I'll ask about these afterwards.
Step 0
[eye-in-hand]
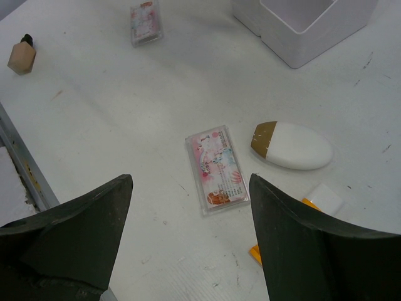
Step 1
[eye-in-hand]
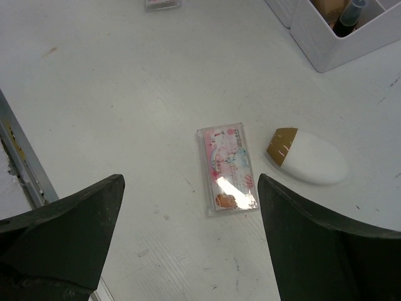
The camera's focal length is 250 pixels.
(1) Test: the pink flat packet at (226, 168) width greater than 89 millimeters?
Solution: no
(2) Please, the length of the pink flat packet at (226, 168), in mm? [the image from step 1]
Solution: 116
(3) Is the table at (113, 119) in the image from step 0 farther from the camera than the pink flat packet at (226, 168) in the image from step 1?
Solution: yes
